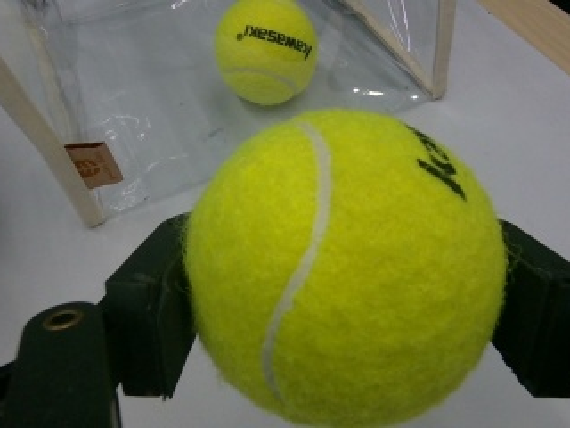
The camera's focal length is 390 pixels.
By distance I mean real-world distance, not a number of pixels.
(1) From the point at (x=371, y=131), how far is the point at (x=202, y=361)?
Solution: My estimate is 0.156 m.
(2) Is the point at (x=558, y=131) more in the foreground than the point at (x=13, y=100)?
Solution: No
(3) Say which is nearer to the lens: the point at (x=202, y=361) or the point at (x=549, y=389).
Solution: The nearer one is the point at (x=549, y=389).
